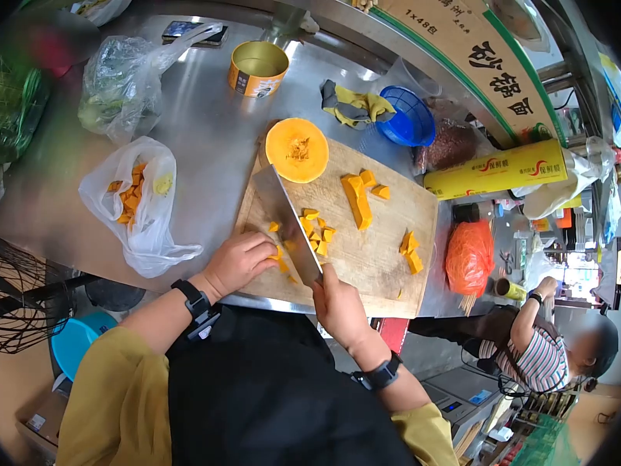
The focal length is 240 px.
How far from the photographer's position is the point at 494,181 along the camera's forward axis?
1.372 feet

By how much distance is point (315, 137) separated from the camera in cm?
40.9

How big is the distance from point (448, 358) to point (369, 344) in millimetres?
2628

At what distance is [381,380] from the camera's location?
11.06 inches

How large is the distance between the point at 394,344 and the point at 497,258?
748 millimetres

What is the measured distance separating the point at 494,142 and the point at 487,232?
293 mm

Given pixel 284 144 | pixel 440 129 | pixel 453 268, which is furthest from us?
pixel 453 268

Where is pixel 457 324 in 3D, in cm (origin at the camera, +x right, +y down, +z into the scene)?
(68.3, 41.3, 89.3)

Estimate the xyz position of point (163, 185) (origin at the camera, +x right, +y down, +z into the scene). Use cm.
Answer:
(-21.9, -7.3, 30.5)

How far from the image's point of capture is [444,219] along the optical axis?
66.7 centimetres

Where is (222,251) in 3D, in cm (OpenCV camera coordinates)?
(-13.1, 2.8, 33.9)

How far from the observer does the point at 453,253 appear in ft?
2.063

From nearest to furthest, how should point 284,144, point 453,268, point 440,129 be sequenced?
1. point 284,144
2. point 440,129
3. point 453,268

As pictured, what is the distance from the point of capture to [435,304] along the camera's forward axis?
623 mm

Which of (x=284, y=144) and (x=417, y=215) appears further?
(x=417, y=215)

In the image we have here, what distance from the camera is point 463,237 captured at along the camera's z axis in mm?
616

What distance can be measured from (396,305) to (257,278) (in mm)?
337

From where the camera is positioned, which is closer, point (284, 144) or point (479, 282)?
point (284, 144)

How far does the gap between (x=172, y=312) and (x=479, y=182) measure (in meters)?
0.661

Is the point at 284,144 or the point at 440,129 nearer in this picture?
the point at 284,144

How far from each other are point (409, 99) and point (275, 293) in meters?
0.633

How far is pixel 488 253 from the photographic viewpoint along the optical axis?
61.8 cm

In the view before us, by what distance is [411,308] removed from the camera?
1.798ft
